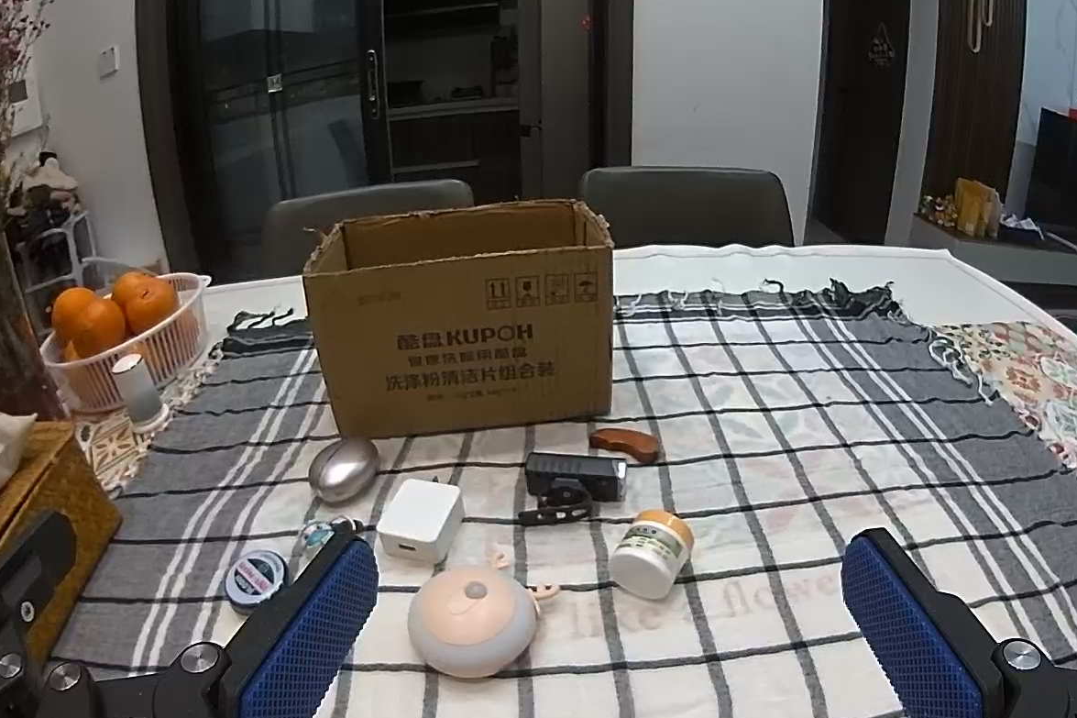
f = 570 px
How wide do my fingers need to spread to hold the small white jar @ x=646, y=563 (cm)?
3.7 cm

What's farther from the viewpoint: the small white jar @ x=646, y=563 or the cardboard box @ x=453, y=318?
the cardboard box

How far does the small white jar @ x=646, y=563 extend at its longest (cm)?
5.3 cm

